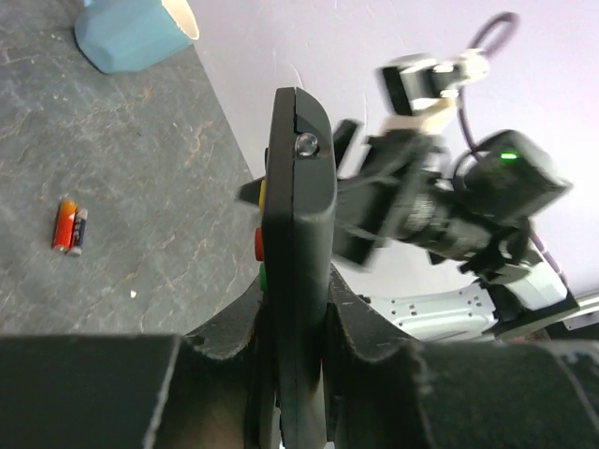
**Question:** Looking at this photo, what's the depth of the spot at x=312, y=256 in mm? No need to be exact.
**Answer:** About 72 mm.

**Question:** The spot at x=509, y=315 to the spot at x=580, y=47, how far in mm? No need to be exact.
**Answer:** About 520 mm.

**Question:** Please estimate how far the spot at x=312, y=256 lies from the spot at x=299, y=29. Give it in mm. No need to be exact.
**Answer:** About 759 mm.

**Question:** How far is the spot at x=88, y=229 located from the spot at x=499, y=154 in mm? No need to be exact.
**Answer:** About 340 mm.

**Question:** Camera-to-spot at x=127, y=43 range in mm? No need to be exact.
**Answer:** About 378 mm.

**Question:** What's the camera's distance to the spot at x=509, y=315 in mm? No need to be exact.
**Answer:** About 516 mm.

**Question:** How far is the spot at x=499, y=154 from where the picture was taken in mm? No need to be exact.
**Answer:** About 276 mm.

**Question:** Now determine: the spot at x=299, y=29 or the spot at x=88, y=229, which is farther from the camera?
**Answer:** The spot at x=299, y=29.

